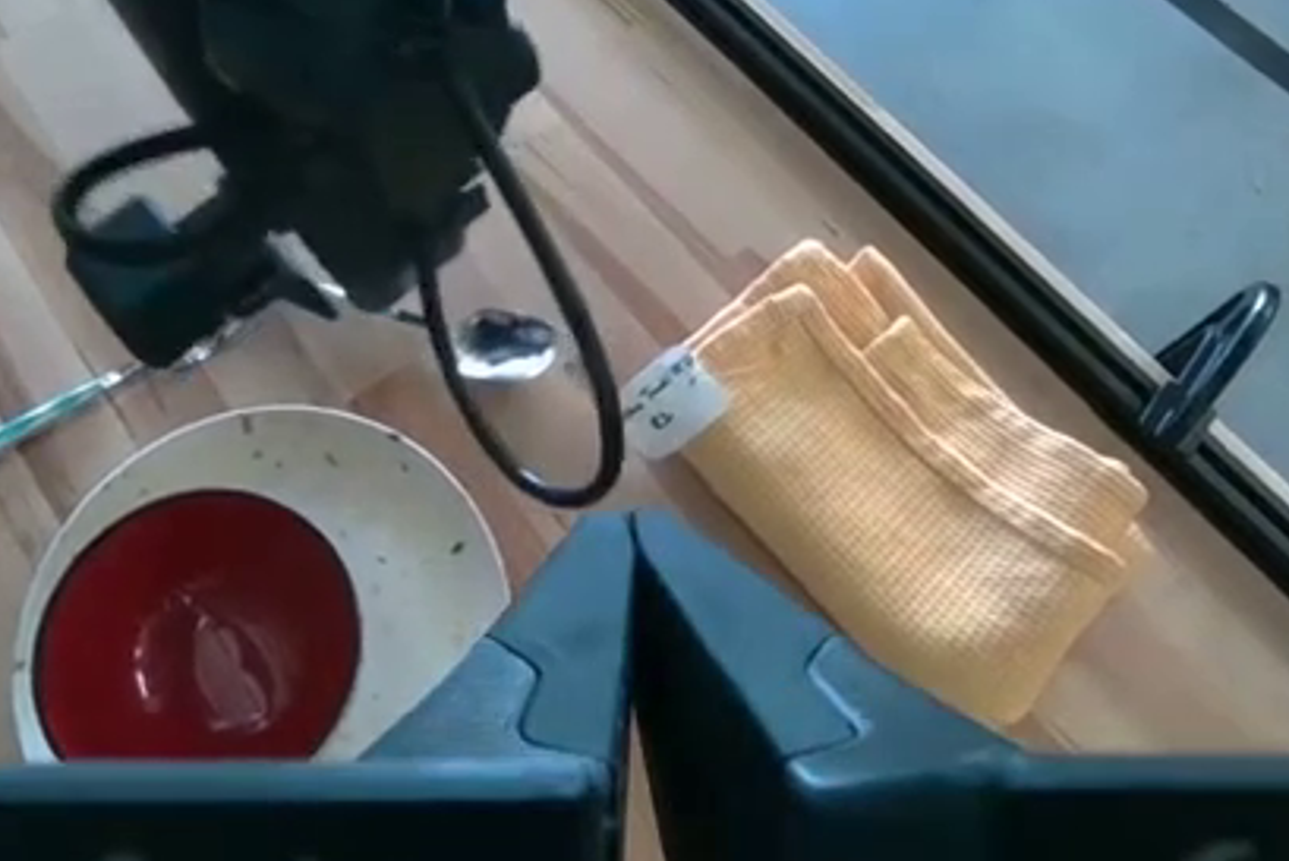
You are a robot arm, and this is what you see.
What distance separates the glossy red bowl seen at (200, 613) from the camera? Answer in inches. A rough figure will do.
16 in
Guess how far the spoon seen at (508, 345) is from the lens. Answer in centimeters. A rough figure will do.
48 cm
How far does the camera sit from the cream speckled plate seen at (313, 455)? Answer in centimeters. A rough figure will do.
46 cm
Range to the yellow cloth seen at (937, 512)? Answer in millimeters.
427 mm
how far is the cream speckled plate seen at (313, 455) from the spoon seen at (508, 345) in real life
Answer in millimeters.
103 mm
